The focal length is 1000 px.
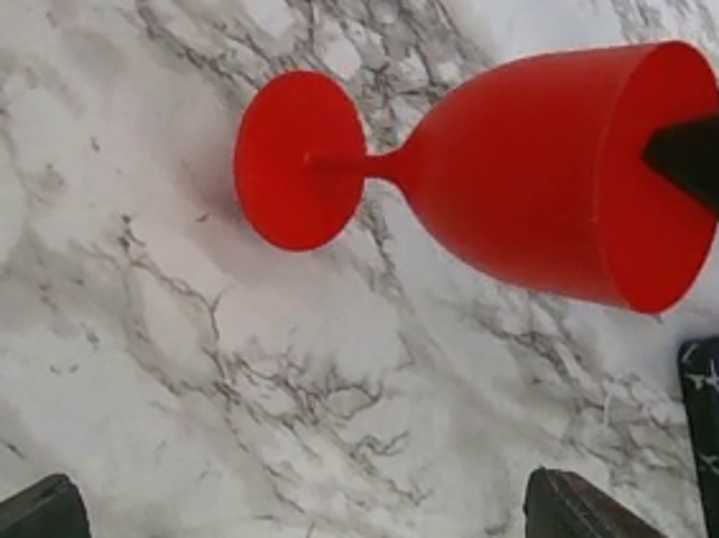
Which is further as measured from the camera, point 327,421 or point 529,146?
point 327,421

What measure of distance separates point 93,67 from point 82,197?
5.7 cm

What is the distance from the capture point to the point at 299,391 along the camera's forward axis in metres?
0.46

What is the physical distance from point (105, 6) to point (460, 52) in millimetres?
197

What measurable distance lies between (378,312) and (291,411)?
70 mm

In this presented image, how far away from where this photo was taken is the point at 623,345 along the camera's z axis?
58.4 cm

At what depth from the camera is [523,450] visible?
527 mm

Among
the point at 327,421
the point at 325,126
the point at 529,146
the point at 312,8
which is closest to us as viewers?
the point at 529,146

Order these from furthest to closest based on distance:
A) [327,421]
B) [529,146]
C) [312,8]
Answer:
[312,8] > [327,421] > [529,146]

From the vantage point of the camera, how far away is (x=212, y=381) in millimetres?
433

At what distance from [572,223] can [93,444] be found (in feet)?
0.71

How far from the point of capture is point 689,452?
60.0 cm

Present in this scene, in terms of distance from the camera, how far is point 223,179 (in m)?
0.46

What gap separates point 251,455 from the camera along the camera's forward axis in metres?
0.44

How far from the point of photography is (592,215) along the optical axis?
0.929 ft

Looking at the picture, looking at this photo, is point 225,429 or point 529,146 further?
point 225,429

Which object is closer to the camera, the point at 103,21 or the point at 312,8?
the point at 103,21

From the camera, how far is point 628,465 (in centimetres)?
57.0

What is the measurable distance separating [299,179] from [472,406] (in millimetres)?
164

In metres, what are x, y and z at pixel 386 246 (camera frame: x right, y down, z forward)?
(0.013, -0.010, 0.499)

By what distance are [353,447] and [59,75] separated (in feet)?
0.69

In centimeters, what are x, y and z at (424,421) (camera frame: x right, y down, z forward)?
(3.2, 7.6, 49.3)

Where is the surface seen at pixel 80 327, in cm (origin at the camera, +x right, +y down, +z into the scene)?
(-11.4, 2.4, 40.6)
